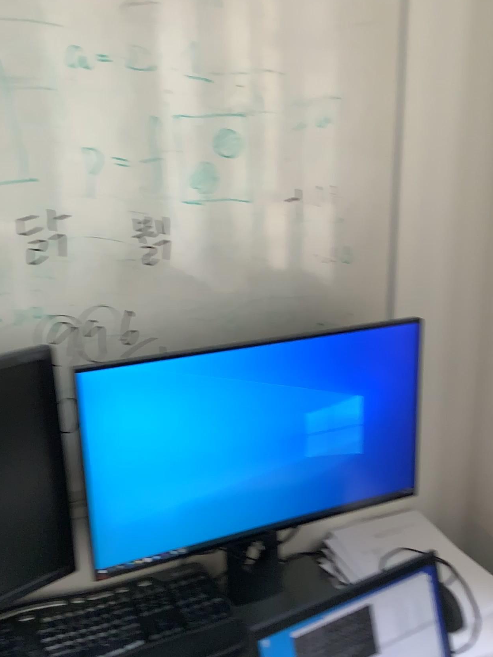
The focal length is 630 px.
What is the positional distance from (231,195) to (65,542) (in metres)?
0.61

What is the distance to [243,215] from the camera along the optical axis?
1.06 m

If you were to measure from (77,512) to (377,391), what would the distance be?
0.55 metres

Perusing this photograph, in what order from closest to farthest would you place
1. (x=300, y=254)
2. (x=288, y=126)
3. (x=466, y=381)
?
(x=288, y=126) → (x=300, y=254) → (x=466, y=381)

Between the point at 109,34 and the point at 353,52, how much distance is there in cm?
41

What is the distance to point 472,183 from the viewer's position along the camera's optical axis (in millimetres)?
1247

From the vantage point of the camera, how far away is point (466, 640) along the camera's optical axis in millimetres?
1052

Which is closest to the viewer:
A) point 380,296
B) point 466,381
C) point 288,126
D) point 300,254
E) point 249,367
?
point 249,367

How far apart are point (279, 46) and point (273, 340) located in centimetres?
49

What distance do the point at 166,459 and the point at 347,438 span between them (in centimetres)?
31

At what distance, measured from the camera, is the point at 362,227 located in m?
1.15

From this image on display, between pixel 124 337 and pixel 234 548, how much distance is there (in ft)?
1.57

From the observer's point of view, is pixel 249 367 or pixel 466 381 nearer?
pixel 249 367

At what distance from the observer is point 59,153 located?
0.92 meters

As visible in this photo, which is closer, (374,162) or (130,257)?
(130,257)

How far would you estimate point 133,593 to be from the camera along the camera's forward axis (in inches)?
43.6

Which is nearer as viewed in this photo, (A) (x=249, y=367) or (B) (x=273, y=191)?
(A) (x=249, y=367)

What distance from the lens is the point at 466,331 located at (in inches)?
53.0

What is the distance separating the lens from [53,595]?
1.09 m

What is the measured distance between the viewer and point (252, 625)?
107 centimetres

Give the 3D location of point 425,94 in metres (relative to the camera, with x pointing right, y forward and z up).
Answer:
(0.33, 1.15, 0.43)

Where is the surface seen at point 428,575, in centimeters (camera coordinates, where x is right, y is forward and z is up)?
(29, 101, -39)

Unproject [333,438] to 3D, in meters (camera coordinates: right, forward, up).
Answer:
(0.14, 1.04, -0.18)
